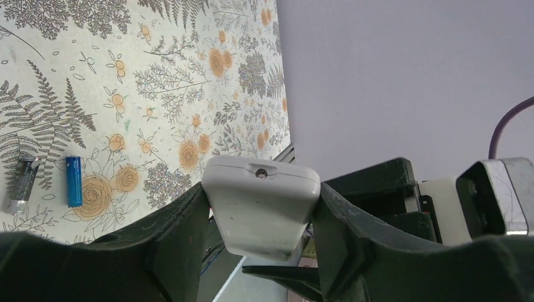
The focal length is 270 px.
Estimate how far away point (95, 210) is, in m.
0.250
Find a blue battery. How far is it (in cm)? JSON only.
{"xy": [73, 160], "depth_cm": 22.5}
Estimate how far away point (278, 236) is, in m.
0.161
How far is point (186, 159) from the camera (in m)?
0.375
